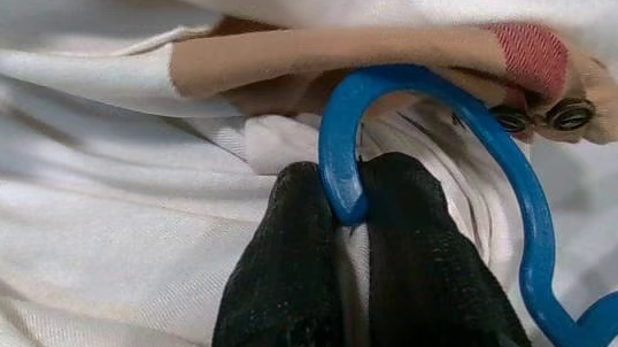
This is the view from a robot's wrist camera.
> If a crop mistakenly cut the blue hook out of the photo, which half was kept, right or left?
left
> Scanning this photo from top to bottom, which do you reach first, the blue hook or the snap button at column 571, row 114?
the snap button
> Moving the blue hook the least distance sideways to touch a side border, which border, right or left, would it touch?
right
